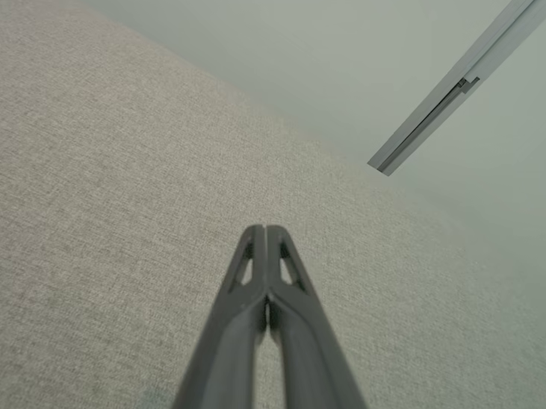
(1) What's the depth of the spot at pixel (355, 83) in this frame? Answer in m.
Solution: About 0.681 metres from the camera.
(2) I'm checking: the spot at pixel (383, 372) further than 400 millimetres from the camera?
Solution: no
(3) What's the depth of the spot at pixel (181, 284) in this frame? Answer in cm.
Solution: Depth: 19.9 centimetres.
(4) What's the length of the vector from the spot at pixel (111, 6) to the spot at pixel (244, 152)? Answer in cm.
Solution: Somewhere around 50.6 centimetres.
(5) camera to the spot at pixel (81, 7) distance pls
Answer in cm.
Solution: Maybe 37.9 centimetres.
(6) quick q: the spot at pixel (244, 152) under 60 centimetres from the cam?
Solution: yes
